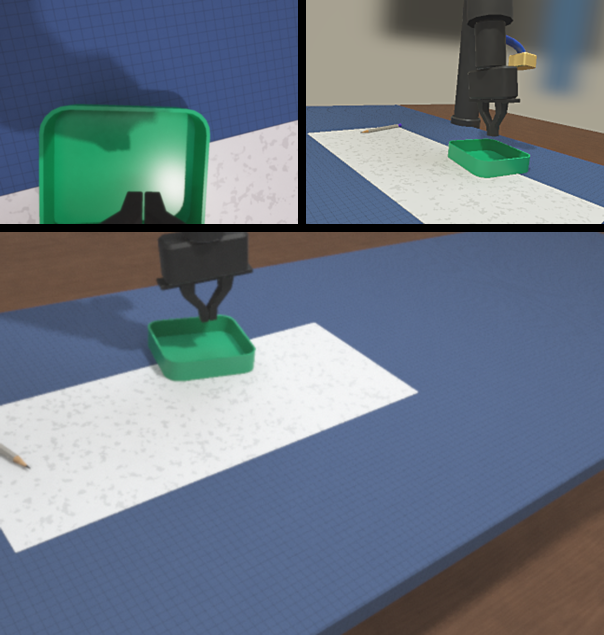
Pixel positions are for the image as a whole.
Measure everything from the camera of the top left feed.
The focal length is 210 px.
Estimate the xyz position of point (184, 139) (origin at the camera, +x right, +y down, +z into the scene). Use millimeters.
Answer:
(29, 23, 170)

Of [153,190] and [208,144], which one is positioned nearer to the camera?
[208,144]

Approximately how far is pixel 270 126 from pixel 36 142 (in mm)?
197

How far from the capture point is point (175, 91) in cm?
17.0

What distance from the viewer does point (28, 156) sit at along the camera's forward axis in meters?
0.157

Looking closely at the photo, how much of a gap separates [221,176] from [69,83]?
149 millimetres

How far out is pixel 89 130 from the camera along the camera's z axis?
0.158 metres

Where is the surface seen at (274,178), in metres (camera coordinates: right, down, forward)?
(0.115, 0.061, 0.189)

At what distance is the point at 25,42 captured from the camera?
5.92 inches

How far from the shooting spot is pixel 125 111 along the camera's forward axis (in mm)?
161

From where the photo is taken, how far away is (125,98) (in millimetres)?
164

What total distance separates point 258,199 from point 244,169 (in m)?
0.033

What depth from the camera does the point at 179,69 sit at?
0.554 feet

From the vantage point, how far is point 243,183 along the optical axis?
0.185 m

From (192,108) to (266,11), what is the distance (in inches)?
4.10

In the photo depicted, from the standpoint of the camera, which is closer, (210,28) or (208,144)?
(208,144)

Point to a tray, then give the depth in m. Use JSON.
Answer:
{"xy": [121, 161], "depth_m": 0.164}
